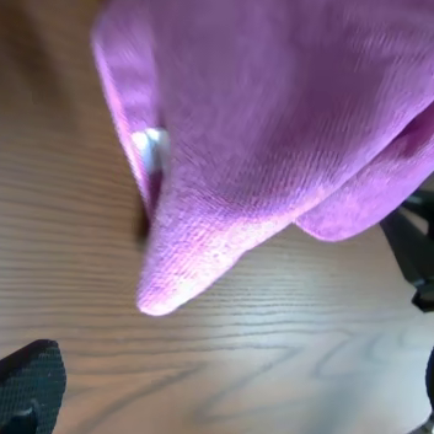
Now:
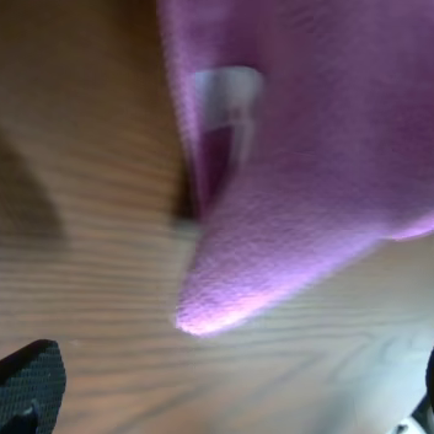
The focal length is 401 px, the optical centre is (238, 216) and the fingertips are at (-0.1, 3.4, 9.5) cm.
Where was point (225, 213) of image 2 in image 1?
[157, 225]
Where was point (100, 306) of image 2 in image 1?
[88, 302]
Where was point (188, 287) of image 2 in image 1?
[141, 280]
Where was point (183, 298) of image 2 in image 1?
[138, 287]
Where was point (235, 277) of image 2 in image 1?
[169, 269]
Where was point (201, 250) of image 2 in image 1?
[144, 253]
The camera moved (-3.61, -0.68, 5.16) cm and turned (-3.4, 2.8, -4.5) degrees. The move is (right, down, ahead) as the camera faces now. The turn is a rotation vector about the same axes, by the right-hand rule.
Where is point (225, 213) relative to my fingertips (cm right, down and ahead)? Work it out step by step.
Same point in image 1: (157, 225)
Lens distortion: small
With the camera's turn undone = (157, 225) rotated by (3.4, -2.8, 4.5) degrees = (137, 194)
Disparity in x = 137 − 225 = -88 px
Pixels from centre = 137 − 238 = -101 px
Depth = (focal length × move right − pixels from centre × move ahead) ÷ disparity = (401 × (-3.61) − (-101) × 5.16) ÷ (-88) = (-1447.61 − (-521.16)) ÷ (-88) = -926.45 ÷ (-88) = 10.5 cm
Right of the camera = (x − centre x) × depth ÷ focal length = (225 − 238) × 10.5 ÷ 401 = -0.3 cm
Down from the camera = (y − centre y) × depth ÷ focal length = (213 − 216) × 10.5 ÷ 401 = -0.1 cm
Offset = (right, down, depth) − fingertips = (-0.3, -0.1, 10.5) − (-0.1, 3.4, 9.5) = (-0.2, -3.5, 1.0) cm
Between the fingers? no
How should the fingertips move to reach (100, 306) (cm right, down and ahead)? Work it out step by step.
Same point in image 1: (88, 302)
Lens distortion: small
With the camera's turn undone = (88, 302) rotated by (3.4, -2.8, 4.5) degrees = (61, 266)
Disparity in y = 266 − 306 = -40 px
Pixels from centre = 266 − 216 = 50 px
Depth = (focal length × move down − pixels from centre × move ahead) ÷ disparity = (401 × (-0.68) − 50 × 5.16) ÷ (-40) = (-272.68 − 258) ÷ (-40) = -530.68 ÷ (-40) = 13.3 cm
Right of the camera = (x − centre x) × depth ÷ focal length = (100 − 238) × 13.3 ÷ 401 = -4.6 cm
Down from the camera = (y − centre y) × depth ÷ focal length = (306 − 216) × 13.3 ÷ 401 = 3.0 cm
Offset = (right, down, depth) − fingertips = (-4.6, 3.0, 13.3) − (-0.1, 3.4, 9.5) = (-4.5, -0.4, 3.8) cm
Between the fingers? no
